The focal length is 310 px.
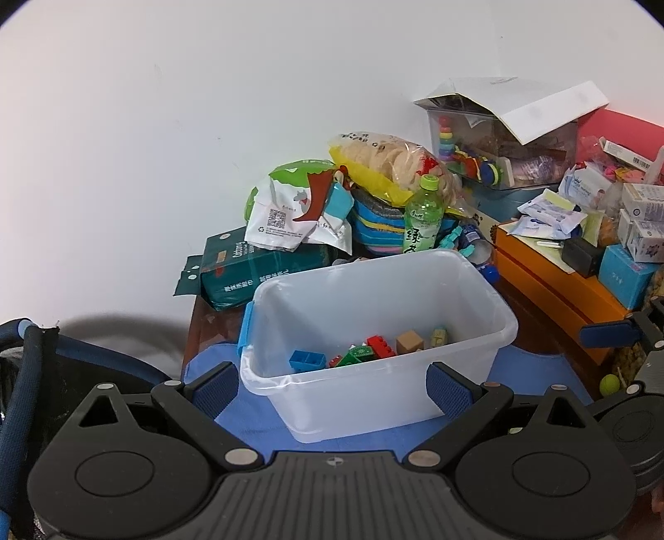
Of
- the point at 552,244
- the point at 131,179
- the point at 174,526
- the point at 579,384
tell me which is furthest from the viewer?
the point at 131,179

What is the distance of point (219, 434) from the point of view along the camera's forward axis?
67 mm

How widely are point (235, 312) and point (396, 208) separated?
1.227 ft

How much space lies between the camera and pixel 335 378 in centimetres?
25.5

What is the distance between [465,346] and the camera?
256 millimetres

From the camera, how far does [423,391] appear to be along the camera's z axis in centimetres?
30.2

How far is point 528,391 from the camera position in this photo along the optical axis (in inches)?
13.56

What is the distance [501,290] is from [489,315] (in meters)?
0.273

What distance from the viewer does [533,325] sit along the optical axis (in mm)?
442

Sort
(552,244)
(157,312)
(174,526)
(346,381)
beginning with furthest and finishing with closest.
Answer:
(157,312)
(552,244)
(346,381)
(174,526)

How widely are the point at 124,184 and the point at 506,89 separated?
89.1cm

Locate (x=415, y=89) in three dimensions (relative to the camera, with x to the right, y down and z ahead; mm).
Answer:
(208, -515, 632)

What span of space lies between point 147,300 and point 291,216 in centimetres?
55.0

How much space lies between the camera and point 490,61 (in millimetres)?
601

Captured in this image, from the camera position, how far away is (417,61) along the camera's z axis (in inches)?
23.16

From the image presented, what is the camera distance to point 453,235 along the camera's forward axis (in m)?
0.555

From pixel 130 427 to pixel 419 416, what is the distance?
0.334 metres

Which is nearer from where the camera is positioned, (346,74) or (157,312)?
(346,74)

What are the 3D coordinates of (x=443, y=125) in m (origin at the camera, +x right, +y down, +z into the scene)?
(0.280, -0.427, 0.661)

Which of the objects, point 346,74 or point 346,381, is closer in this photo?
point 346,381

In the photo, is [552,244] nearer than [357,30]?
Yes

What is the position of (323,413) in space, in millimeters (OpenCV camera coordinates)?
(-10, 123, 305)

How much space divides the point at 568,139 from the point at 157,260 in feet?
3.473
